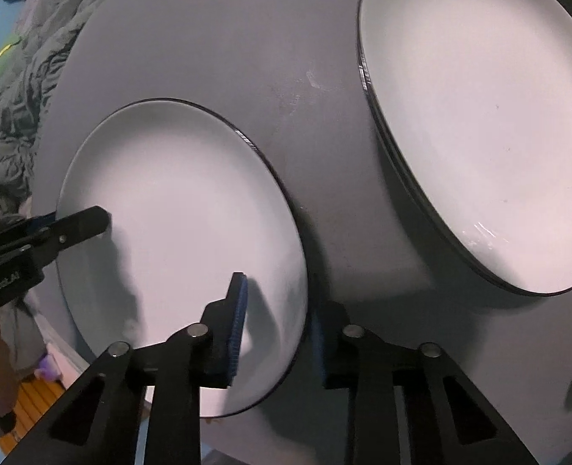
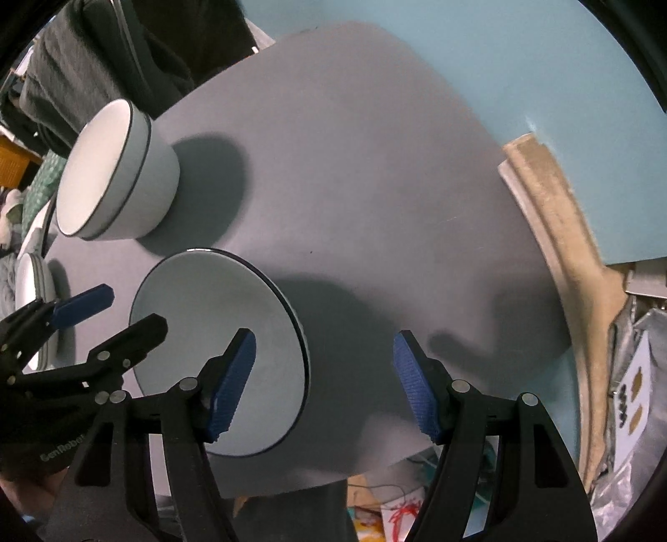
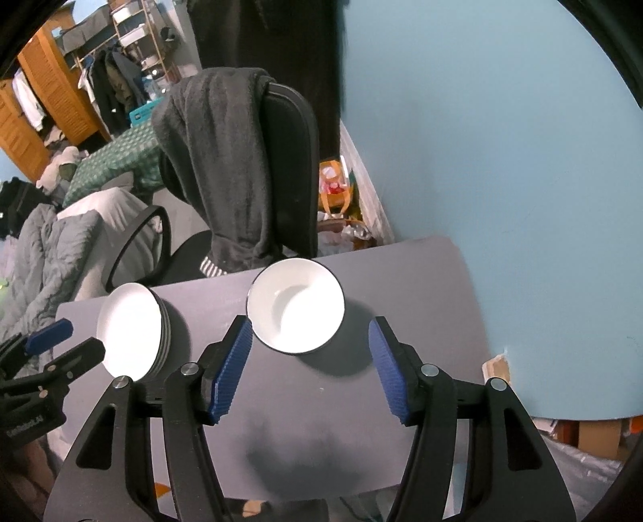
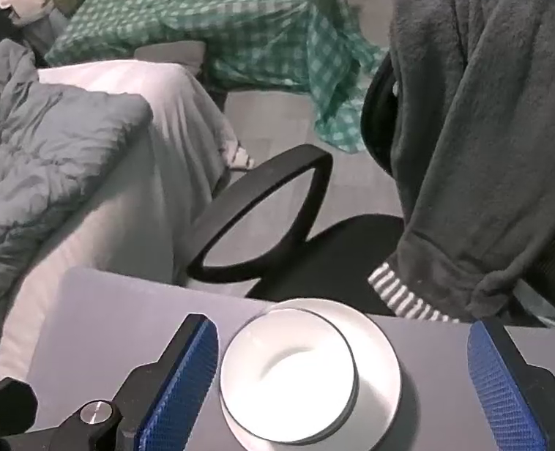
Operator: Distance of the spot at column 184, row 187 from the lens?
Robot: 1.238 m
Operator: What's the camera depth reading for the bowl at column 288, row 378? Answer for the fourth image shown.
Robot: 0.341 m
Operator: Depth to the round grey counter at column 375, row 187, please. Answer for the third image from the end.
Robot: 0.163 m
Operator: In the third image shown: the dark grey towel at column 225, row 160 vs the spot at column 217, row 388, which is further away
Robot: The dark grey towel at column 225, row 160
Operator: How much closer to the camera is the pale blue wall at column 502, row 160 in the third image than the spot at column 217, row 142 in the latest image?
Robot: 1.200 m
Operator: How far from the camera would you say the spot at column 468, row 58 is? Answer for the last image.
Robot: 0.448 m
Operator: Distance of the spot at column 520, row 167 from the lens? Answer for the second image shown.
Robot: 0.113 m
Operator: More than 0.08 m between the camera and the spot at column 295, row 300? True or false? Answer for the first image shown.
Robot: True
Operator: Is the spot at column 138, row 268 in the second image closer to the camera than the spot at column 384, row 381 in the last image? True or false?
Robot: True
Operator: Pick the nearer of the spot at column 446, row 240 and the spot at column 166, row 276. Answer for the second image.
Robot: The spot at column 166, row 276
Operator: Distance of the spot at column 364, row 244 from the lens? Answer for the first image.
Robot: 0.114 m
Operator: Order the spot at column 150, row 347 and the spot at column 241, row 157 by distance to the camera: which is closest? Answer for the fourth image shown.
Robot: The spot at column 150, row 347
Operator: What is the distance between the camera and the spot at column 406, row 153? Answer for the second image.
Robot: 0.162 m
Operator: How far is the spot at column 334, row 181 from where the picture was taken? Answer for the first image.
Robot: 0.114 m
